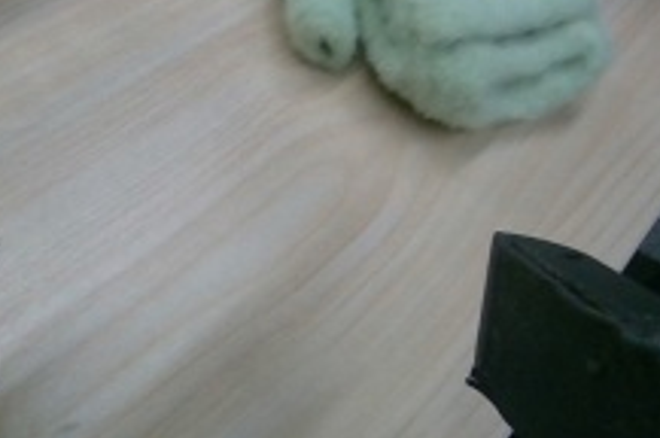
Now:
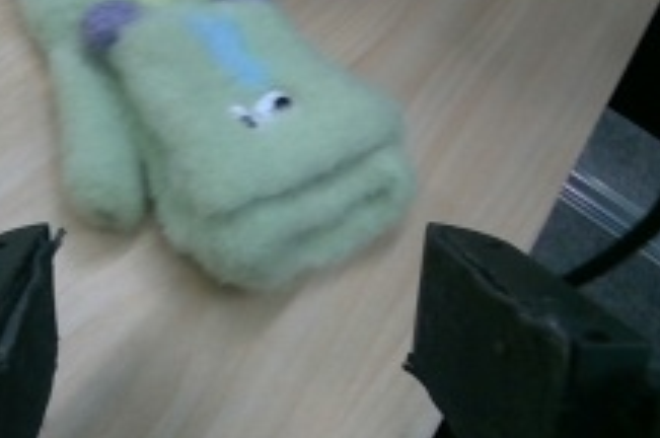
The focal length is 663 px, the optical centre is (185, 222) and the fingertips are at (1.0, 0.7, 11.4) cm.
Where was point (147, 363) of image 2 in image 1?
[355, 177]
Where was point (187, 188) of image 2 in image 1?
[413, 19]
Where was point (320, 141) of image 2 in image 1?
out of view
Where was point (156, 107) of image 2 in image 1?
out of view
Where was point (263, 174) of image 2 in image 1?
[484, 14]
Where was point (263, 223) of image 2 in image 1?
[480, 57]
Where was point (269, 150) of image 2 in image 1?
out of view
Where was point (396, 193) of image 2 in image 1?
[593, 60]
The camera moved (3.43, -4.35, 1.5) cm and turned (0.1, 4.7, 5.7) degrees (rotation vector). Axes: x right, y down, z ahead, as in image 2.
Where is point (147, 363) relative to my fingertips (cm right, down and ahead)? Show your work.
Same point in image 1: (355, 177)
Lens distortion: small
Corrected for the turn = (355, 177) rotated by (-0.1, -4.7, -5.7) degrees = (293, 165)
Parallax in y = 165 - 363 = -198 px
Pixels from centre = 165 - 222 = -57 px
Depth = (focal length * move down - pixels from centre * move ahead) / parallax = (663 * (-4.35) - (-57) * 1.5) / (-198) = (-2884.05 - (-85.5)) / (-198) = -2798.55 / (-198) = 14.1 cm
Right of the camera = (x - centre x) * depth / focal length = (147 - 185) * 14.1 / 663 = -0.8 cm
Down from the camera = (y - centre y) * depth / focal length = (363 - 222) * 14.1 / 663 = 3.0 cm
Offset = (right, down, depth) - fingertips = (-0.8, 3.0, 14.1) - (1.0, 0.7, 11.4) = (-1.8, 2.3, 2.7) cm
Between the fingers? no
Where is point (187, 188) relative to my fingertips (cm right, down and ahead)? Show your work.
Same point in image 1: (413, 19)
Lens distortion: small
Corrected for the turn = (413, 19) rotated by (-0.1, -4.7, -5.7) degrees = (333, 6)
Parallax in y = 6 - 188 = -182 px
Pixels from centre = 6 - 222 = -216 px
Depth = (focal length * move down - pixels from centre * move ahead) / parallax = (663 * (-4.35) - (-216) * 1.5) / (-182) = (-2884.05 - (-324)) / (-182) = -2560.05 / (-182) = 14.1 cm
Right of the camera = (x - centre x) * depth / focal length = (187 - 185) * 14.1 / 663 = 0.0 cm
Down from the camera = (y - centre y) * depth / focal length = (188 - 222) * 14.1 / 663 = -0.7 cm
Offset = (right, down, depth) - fingertips = (0.0, -0.7, 14.1) - (1.0, 0.7, 11.4) = (-1.0, -1.4, 2.7) cm
Between the fingers? no
